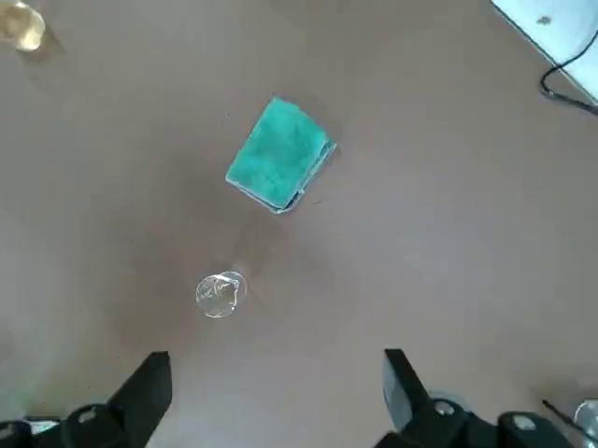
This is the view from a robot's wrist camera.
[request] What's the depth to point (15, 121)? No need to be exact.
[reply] 0.61 metres
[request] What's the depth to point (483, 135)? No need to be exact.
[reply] 0.52 metres
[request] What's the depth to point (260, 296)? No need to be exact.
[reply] 0.57 metres
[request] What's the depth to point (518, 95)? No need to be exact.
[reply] 0.52 metres
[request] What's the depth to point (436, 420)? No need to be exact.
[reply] 0.09 metres
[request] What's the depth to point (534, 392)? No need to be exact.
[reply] 0.52 metres
